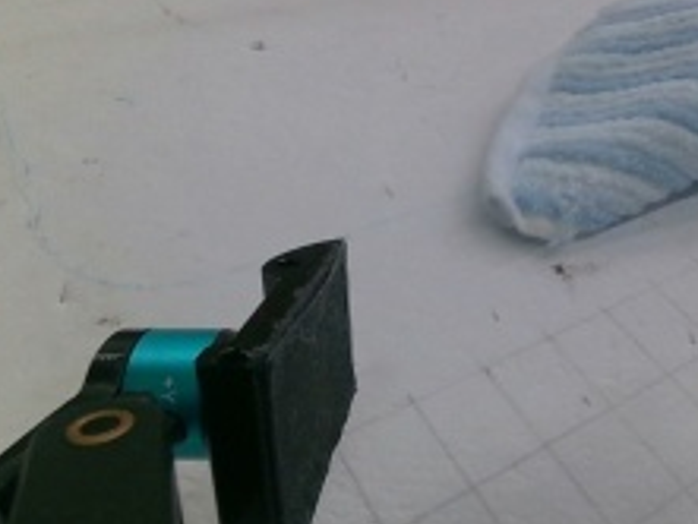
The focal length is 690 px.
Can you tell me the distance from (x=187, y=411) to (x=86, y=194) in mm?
143

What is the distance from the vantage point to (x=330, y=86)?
0.837ft

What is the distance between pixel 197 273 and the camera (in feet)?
0.604

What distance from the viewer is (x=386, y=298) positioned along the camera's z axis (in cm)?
17.7

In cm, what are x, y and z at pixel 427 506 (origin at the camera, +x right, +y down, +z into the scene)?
(1.6, 4.8, 13.5)

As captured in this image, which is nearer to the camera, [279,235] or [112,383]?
[112,383]

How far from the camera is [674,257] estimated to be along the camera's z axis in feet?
0.621

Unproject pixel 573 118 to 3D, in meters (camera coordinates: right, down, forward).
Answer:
(0.073, -0.047, 0.214)

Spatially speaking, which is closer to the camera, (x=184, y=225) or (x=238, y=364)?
(x=238, y=364)

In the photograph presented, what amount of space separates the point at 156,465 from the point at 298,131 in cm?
18.0

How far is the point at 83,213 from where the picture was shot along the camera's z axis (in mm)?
201

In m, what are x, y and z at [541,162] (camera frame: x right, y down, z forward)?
(0.060, -0.031, 0.208)

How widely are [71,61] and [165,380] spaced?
21.3cm

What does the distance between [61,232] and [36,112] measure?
6.2 cm

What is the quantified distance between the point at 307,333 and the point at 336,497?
67mm

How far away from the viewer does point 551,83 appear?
226 millimetres

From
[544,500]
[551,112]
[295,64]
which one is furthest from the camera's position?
[295,64]

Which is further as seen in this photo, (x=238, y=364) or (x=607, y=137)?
(x=607, y=137)

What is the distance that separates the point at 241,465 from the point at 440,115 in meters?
0.190

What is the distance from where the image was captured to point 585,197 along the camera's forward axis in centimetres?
19.9

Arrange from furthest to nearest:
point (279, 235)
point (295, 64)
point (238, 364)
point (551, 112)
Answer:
point (295, 64) → point (551, 112) → point (279, 235) → point (238, 364)

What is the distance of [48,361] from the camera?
16.4 cm

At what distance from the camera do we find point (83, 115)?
237 millimetres
